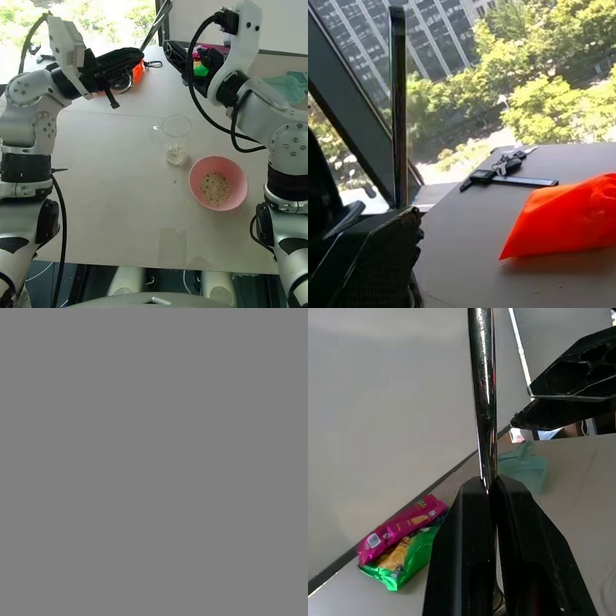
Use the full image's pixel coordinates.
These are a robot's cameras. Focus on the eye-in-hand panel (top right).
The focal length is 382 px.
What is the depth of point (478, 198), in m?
0.742
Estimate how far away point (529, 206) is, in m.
0.531
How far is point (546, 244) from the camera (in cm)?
48.9
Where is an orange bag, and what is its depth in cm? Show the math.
Position in the image: (583, 214)
Edge pixels: (594, 176), (610, 244)
Size in the image = sqrt((610 - 594)**2 + (244 - 176)**2) = 70 px
True size ~ 8.6 cm
Distance = focal length * true size / size in the image = 382 * 8.6 / 70 = 46.9 cm
